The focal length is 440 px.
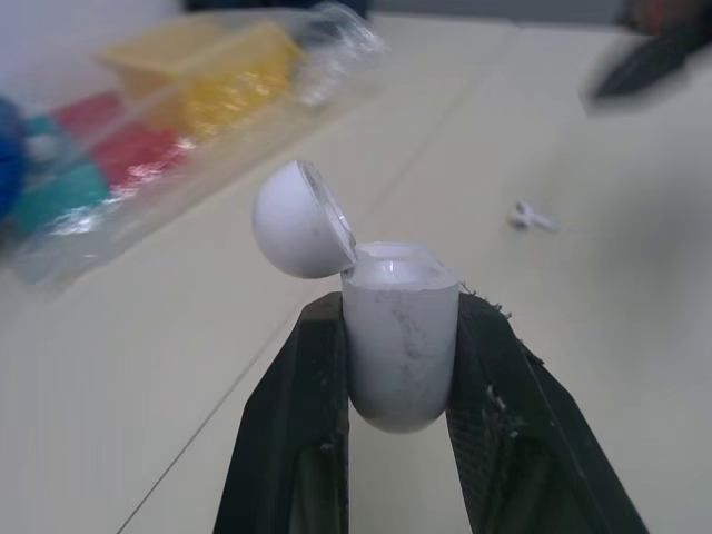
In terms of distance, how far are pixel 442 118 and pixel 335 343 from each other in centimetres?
39.6

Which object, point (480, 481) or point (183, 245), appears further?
point (183, 245)

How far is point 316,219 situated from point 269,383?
26 mm

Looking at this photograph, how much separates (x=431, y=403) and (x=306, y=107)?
0.42 meters

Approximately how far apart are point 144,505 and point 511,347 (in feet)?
0.64

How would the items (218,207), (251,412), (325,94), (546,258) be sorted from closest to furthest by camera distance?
(251,412), (546,258), (218,207), (325,94)

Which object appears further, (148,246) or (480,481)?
(148,246)

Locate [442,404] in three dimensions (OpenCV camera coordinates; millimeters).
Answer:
(15, 23, 76)

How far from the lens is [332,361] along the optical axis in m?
0.07

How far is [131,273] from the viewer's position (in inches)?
12.05

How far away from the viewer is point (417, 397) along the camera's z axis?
0.238 ft

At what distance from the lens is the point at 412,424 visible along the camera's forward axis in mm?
75

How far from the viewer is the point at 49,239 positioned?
0.981 feet

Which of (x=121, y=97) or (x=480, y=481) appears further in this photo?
(x=121, y=97)

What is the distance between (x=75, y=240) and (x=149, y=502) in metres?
0.20

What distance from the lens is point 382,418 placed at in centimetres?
7.5

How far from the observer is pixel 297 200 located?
7.1 centimetres

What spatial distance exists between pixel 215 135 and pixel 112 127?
3.28 inches

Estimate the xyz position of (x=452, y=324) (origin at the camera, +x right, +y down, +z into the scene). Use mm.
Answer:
(16, 9, 74)

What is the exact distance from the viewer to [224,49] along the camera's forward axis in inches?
15.96

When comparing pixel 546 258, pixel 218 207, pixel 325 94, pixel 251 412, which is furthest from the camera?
pixel 325 94

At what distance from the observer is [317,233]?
0.233 ft

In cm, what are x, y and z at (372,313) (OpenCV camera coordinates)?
(0.2, 0.7, 7.0)
